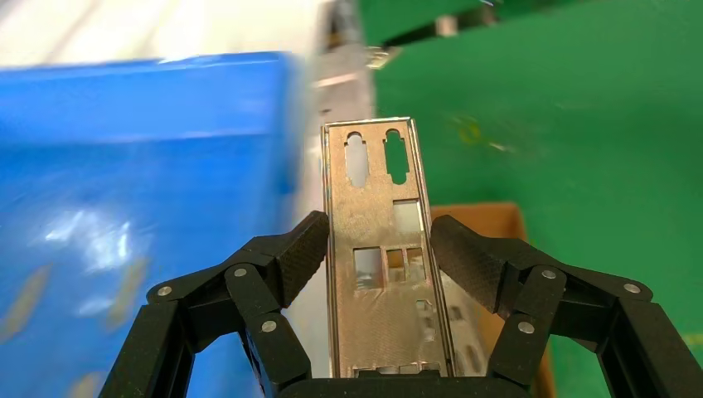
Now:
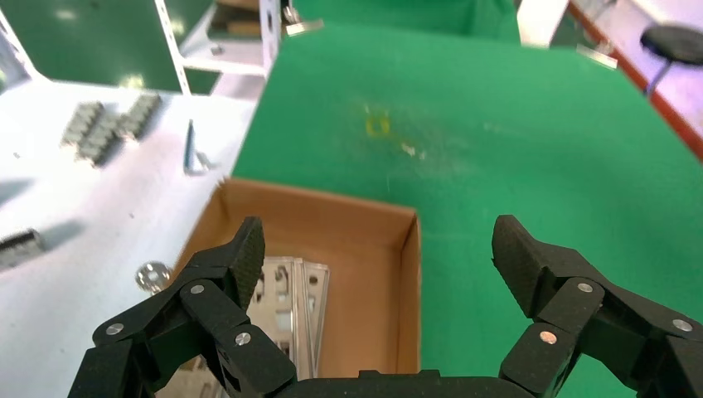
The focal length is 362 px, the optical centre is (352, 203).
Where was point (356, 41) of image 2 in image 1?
[431, 56]
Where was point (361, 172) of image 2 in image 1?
[466, 175]
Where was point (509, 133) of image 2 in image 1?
[583, 106]
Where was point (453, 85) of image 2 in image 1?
[524, 74]
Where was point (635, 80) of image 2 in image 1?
out of view
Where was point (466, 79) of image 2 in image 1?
[535, 63]
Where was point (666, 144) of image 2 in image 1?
out of view
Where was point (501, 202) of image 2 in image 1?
[584, 173]
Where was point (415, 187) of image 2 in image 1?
[510, 177]
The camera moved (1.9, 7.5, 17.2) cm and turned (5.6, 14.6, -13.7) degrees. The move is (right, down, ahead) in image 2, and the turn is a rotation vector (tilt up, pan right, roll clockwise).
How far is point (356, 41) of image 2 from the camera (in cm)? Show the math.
Same point in image 1: (431, 56)
Lens distortion: small
Corrected for the turn = (431, 56) rotated by (-5.6, -14.6, 13.7) degrees = (364, 110)
Shift in y = 110 − 41 = 69 px
Pixels from centre = 110 − 203 = -93 px
Depth = (focal length × move down − pixels from centre × move ahead) / shift = (362 × 7.5 − (-93) × 17.2) / 69 = (2715 − (-1599.6)) / 69 = 4314.6 / 69 = 62.5 cm
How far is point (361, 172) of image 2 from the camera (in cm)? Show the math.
Same point in image 1: (466, 175)
Lens distortion: small
Corrected for the turn = (466, 175) rotated by (-5.6, -14.6, 13.7) degrees = (370, 227)
Shift in y = 227 − 172 = 55 px
Pixels from centre = 227 − 203 = 24 px
Depth = (focal length × move down − pixels from centre × move ahead) / shift = (362 × 7.5 − 24 × 17.2) / 55 = (2715 − 412.8) / 55 = 2302.2 / 55 = 41.9 cm
